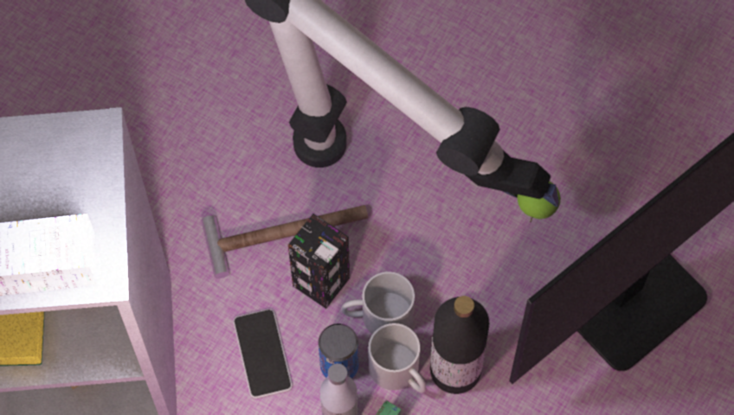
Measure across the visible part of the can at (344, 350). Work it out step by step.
True span: about 6.4 cm
Edges: (319, 351), (358, 350)
Span in the image = sqrt((358 - 319)^2 + (351 - 350)^2) = 39 px
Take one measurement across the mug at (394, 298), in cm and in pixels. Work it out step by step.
True span: about 10.4 cm
Edges: (365, 326), (410, 284)
Span in the image = sqrt((410 - 365)^2 + (326 - 284)^2) = 62 px
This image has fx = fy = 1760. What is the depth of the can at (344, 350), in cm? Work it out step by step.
Distance from the camera = focal length * true span / span in the image = 1760 * 6.4 / 39 = 288.8 cm
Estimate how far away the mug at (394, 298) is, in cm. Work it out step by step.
Distance from the camera = focal length * true span / span in the image = 1760 * 10.4 / 62 = 295.2 cm
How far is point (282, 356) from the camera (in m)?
2.991
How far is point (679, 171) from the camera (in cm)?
313.9
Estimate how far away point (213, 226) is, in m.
3.072
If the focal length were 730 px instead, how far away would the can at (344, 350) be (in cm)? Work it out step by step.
Distance from the camera = focal length * true span / span in the image = 730 * 6.4 / 39 = 119.8 cm
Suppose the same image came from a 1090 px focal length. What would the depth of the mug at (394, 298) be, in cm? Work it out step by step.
Distance from the camera = focal length * true span / span in the image = 1090 * 10.4 / 62 = 182.8 cm
